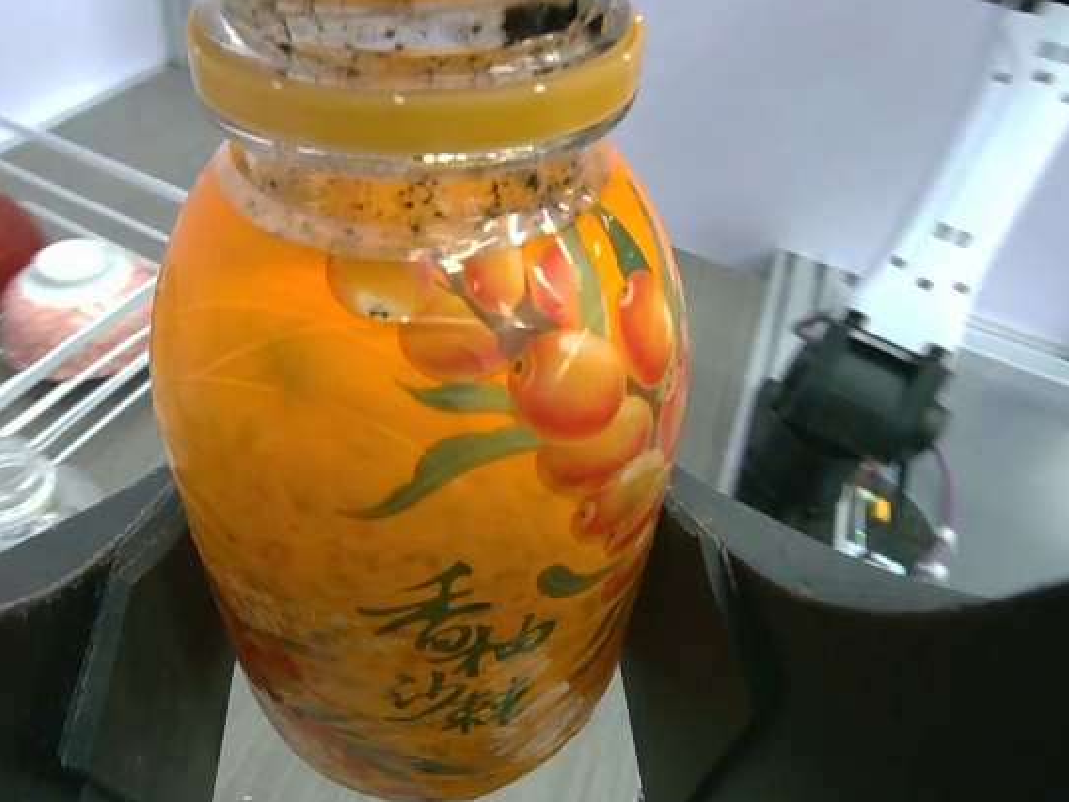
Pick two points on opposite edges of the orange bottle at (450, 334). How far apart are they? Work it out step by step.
Actual size ≈ 5.7 cm
Opposite edges: (153, 334), (687, 334)
Size in pixels = 687 − 153 = 534 px
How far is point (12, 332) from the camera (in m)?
0.501
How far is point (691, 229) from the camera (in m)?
0.797
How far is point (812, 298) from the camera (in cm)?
73.0
